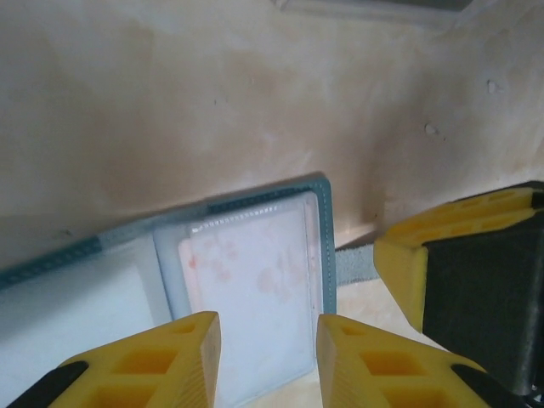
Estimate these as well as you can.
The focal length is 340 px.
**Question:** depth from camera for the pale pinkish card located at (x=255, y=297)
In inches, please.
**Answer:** 6 in

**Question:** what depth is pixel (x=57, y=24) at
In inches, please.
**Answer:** 4 in

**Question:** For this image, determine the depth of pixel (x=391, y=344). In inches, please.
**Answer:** 3 in

